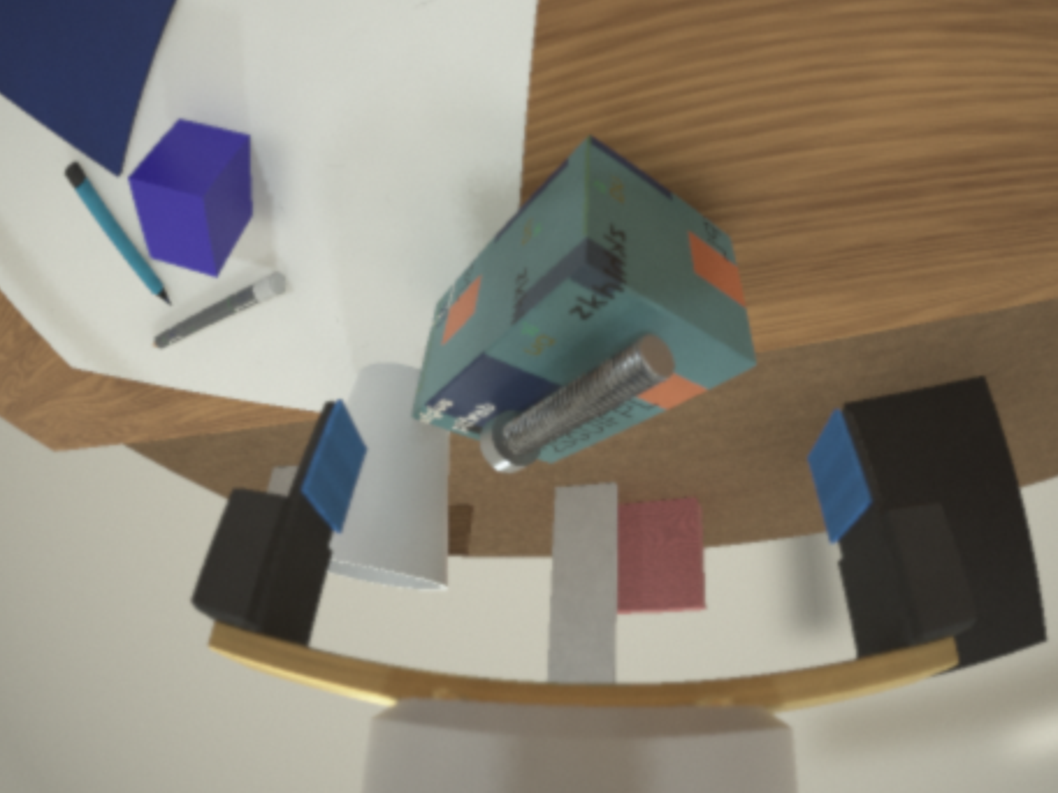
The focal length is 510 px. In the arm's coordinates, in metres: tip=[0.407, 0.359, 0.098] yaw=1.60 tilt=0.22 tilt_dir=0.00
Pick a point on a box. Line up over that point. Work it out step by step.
Box: pixel (585, 302)
Where the gripper would land: (590, 331)
Offset right in the picture ≈ -0.001 m
Offset up in the picture ≈ 0.012 m
Picture right, in the arm's axes = (cos(yaw), sin(yaw)) = (cos(1.60), sin(1.60)) = (-0.029, 1.000)
Picture up, in the arm's axes = (-sin(yaw), cos(yaw)) = (-1.000, -0.029)
Move = offset right × picture right + offset up × picture up = -0.001 × (-0.029, 1.000) + 0.012 × (-1.000, -0.029) = (-0.012, -0.001) m
New position = tip + move = (0.407, 0.359) + (-0.012, -0.001) = (0.395, 0.358) m
Length of the move = √((-0.012)² + (-0.001)²) = 0.012 m
Already lined up (within 0.02 m)? 0.012 < 0.02, so yes
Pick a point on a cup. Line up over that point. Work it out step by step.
Cup: pixel (395, 488)
Where the gripper would land: (590, 331)
Offset right in the picture ≈ -0.083 m
Offset up in the picture ≈ -0.100 m
Picture right, in the arm's axes = (cos(yaw), sin(yaw)) = (cos(1.60), sin(1.60)) = (-0.029, 1.000)
Picture up, in the arm's axes = (-sin(yaw), cos(yaw)) = (-1.000, -0.029)
Move = offset right × picture right + offset up × picture up = -0.083 × (-0.029, 1.000) + (-0.100) × (-1.000, -0.029) = (0.102, -0.080) m
New position = tip + move = (0.407, 0.359) + (0.102, -0.080) = (0.509, 0.279) m
Length of the move = √(0.102² + (-0.080)²) = 0.130 m
Already lined up (within 0.02 m)? 0.130 ≥ 0.02, so no
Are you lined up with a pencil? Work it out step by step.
Pencil: pixel (223, 309)
Where the gripper would land: (590, 331)
Offset right in the picture ≈ -0.166 m
Offset up in the picture ≈ -0.046 m (measured in the arm's xy plane; from this camera angle, the point appears above the landing spot)
Picture right, in the arm's axes = (cos(yaw), sin(yaw)) = (cos(1.60), sin(1.60)) = (-0.029, 1.000)
Picture up, in the arm's axes = (-sin(yaw), cos(yaw)) = (-1.000, -0.029)
Move = offset right × picture right + offset up × picture up = -0.166 × (-0.029, 1.000) + (-0.046) × (-1.000, -0.029) = (0.051, -0.165) m
New position = tip + move = (0.407, 0.359) + (0.051, -0.165) = (0.458, 0.194) m
Length of the move = √(0.051² + (-0.165)²) = 0.173 m
Lined up (within 0.02 m)? 0.173 ≥ 0.02, so no
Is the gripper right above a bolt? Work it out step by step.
Bolt: pixel (576, 404)
Where the gripper would land: (590, 331)
Offset right in the picture ≈ -0.003 m
Offset up in the picture ≈ -0.013 m
Picture right, in the arm's axes = (cos(yaw), sin(yaw)) = (cos(1.60), sin(1.60)) = (-0.029, 1.000)
Picture up, in the arm's axes = (-sin(yaw), cos(yaw)) = (-1.000, -0.029)
Move = offset right × picture right + offset up × picture up = -0.003 × (-0.029, 1.000) + (-0.013) × (-1.000, -0.029) = (0.013, -0.003) m
New position = tip + move = (0.407, 0.359) + (0.013, -0.003) = (0.420, 0.356) m
Length of the move = √(0.013² + (-0.003)²) = 0.013 m
Lined up (within 0.02 m)? 0.013 < 0.02, so yes
